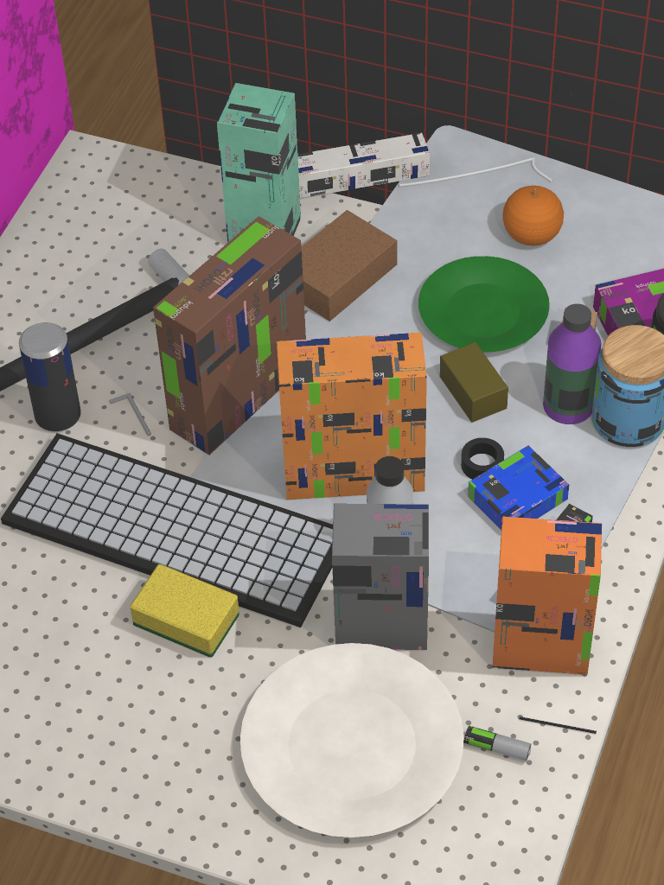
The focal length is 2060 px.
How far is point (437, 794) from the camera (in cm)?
201.7
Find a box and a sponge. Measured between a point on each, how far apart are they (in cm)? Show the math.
Box: at (546, 595), depth ≈ 201.2 cm
Sponge: at (185, 610), depth ≈ 213.8 cm
Gap in the image plane ≈ 36.3 cm
Depth gap = 213.8 − 201.2 = 12.6 cm
Total distance = √(gap in the image plane² + depth gap²) = √(36.3² + 12.6²) = 38.4 cm
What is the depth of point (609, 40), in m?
2.62
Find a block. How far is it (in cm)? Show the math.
Pixel: (474, 382)
Edge pixels: (452, 351), (495, 412)
Span in the image = √((495 − 452)² + (412 − 351)²) = 75 px
Physical span ≈ 8.6 cm
Depth = focal length × physical span ÷ span in the image = 2060 × 8.6 ÷ 75 = 236.2 cm
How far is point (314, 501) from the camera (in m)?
2.27
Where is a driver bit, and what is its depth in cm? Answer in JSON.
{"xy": [558, 725], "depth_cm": 207.9}
